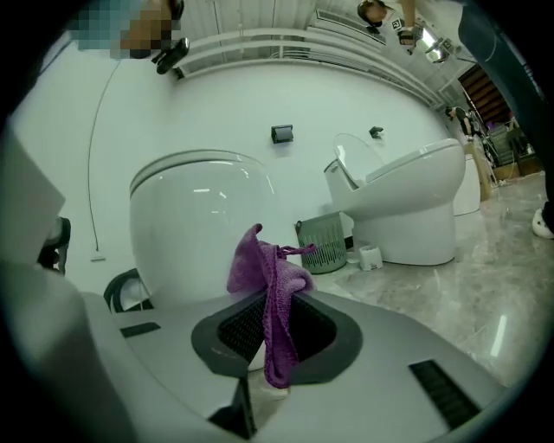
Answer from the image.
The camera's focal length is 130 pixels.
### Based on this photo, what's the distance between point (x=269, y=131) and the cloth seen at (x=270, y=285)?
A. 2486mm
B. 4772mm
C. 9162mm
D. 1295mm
D

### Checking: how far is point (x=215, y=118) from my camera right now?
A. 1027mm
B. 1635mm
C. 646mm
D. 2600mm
A

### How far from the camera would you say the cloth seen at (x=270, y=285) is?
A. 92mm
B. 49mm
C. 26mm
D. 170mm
A

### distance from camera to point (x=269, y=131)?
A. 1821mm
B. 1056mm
B

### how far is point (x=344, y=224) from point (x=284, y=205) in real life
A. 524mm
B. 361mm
A

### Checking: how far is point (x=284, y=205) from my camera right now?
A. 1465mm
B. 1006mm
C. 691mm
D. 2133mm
B

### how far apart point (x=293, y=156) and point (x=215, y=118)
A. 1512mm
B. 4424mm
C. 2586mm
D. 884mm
D

